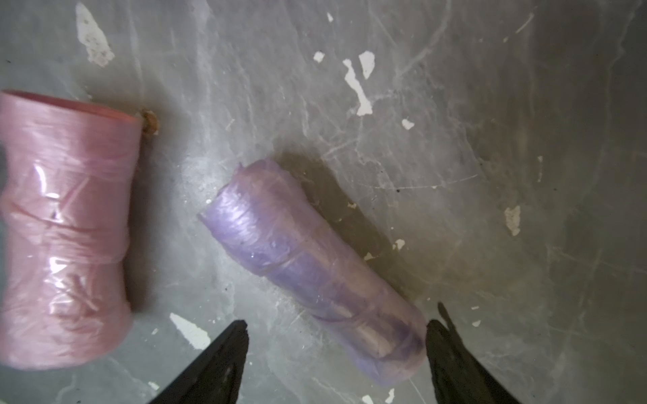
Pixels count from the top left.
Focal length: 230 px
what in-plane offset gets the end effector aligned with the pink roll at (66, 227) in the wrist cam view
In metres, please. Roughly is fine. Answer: 0.10 left, 0.04 up
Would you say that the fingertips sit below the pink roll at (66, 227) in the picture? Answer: yes
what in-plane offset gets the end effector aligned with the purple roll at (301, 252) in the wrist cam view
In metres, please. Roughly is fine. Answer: 0.01 left, 0.03 up
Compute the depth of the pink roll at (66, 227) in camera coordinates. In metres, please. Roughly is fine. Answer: 0.09
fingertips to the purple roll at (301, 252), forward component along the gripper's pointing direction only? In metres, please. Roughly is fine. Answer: 0.01
